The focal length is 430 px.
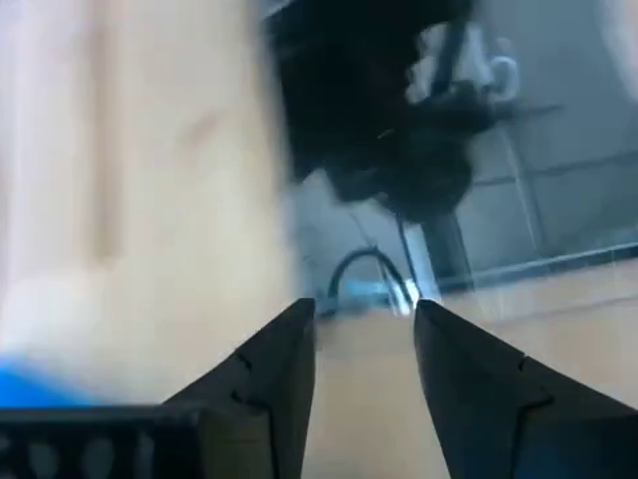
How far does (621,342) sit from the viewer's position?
5.79 inches

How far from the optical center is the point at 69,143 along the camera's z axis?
16.4cm

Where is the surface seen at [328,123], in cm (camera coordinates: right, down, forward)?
(0.4, -4.2, 15.7)

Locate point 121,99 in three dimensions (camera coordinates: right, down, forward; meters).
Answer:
(-0.076, -0.054, 0.167)

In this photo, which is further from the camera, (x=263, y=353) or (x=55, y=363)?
(x=55, y=363)

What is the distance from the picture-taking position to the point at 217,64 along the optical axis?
0.166 m

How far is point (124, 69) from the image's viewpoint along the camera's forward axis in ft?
0.559

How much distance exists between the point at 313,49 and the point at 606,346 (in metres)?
0.151

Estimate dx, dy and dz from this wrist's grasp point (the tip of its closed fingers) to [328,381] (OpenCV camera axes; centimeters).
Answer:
(-0.9, 2.9, 3.9)

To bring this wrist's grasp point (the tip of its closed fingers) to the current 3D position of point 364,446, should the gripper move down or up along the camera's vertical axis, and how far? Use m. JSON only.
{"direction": "down", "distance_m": 0.049}

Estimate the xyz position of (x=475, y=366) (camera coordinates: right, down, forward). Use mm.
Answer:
(26, 21, 71)

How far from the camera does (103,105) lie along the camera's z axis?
167mm

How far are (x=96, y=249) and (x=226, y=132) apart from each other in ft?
0.204

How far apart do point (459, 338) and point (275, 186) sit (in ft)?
0.301

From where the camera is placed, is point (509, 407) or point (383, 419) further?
point (383, 419)

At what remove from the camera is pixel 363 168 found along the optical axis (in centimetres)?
15.3

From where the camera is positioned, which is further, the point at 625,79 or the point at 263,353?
the point at 625,79

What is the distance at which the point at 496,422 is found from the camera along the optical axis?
0.213 feet

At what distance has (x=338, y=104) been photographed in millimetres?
159

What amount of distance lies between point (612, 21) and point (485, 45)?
0.152ft

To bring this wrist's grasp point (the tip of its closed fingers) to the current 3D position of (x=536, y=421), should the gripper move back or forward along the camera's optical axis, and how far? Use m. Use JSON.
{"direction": "back", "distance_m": 0.054}

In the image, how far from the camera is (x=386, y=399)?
0.478 ft

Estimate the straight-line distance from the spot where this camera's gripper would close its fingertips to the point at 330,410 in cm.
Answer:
5.4

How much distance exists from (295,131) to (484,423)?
0.118 metres

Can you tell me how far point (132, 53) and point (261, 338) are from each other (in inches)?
5.66
